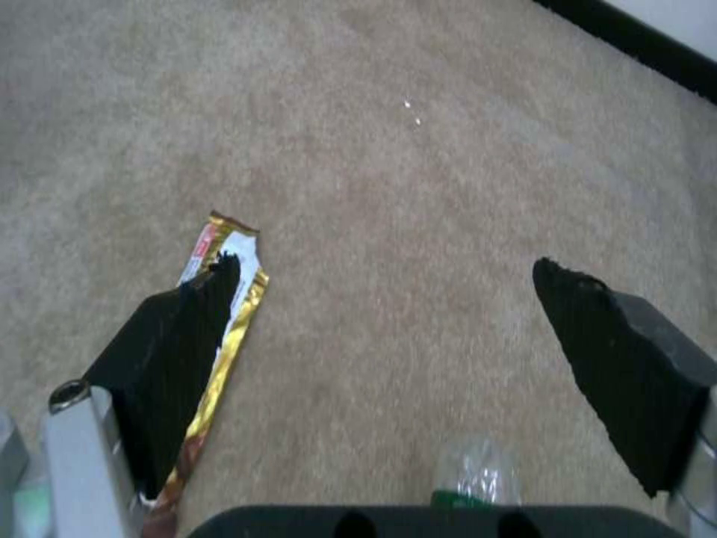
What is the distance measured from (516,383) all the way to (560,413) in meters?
0.045

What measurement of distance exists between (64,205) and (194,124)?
138 millimetres

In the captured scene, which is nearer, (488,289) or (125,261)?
(125,261)

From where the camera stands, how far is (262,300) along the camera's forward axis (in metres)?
0.323

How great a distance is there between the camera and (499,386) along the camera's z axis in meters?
0.336

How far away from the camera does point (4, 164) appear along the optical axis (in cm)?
32.8

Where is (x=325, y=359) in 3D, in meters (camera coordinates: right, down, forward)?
(-0.029, 0.056, 0.310)

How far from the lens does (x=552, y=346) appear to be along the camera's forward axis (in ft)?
1.212

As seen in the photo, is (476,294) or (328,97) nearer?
(476,294)

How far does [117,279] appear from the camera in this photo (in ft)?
0.990

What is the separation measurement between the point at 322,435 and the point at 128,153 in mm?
288

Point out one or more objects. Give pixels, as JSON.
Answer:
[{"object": "green label", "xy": [457, 499]}]

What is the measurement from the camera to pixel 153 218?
1.102 feet

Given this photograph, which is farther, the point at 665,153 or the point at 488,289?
the point at 665,153

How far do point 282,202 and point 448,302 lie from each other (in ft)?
0.611

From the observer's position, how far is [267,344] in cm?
30.5

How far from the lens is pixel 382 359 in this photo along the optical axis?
0.322m

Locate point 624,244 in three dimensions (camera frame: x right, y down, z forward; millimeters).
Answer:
(346, -26, 472)
